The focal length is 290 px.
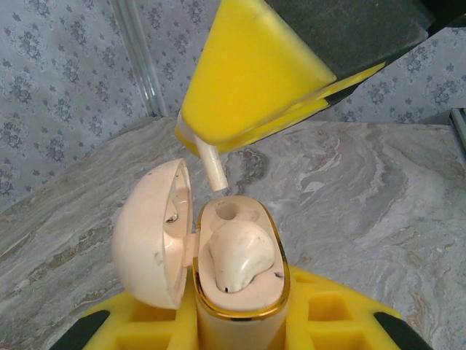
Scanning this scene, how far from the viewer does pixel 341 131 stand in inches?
21.81

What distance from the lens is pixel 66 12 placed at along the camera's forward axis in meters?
0.591

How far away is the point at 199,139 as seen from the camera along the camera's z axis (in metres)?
0.087

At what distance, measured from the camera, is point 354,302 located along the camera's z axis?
0.211 feet

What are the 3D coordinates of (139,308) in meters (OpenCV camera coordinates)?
(-0.022, 0.031, 0.066)

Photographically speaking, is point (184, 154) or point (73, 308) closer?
point (73, 308)

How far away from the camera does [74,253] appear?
14.96 inches

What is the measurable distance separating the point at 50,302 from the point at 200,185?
24.9cm

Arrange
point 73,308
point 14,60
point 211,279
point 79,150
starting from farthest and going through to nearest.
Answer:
point 79,150, point 14,60, point 73,308, point 211,279

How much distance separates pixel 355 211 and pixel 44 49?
63.9 centimetres

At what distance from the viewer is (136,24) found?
72.0 cm

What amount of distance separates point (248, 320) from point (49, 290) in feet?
1.227

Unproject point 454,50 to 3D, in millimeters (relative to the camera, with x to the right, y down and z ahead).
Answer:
(395, -227, 511)

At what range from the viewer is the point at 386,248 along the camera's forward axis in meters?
0.315

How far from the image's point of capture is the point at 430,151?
45.2cm

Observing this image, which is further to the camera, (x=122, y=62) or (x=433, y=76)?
(x=122, y=62)

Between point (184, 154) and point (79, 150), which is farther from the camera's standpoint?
point (79, 150)

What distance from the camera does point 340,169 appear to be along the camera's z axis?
449mm

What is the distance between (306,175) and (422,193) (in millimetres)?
158

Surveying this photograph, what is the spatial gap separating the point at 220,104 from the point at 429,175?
1.417 ft

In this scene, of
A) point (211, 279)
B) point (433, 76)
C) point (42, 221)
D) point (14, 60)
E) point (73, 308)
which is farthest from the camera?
point (433, 76)

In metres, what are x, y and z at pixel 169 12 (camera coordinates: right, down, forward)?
(-0.161, -0.391, 0.679)
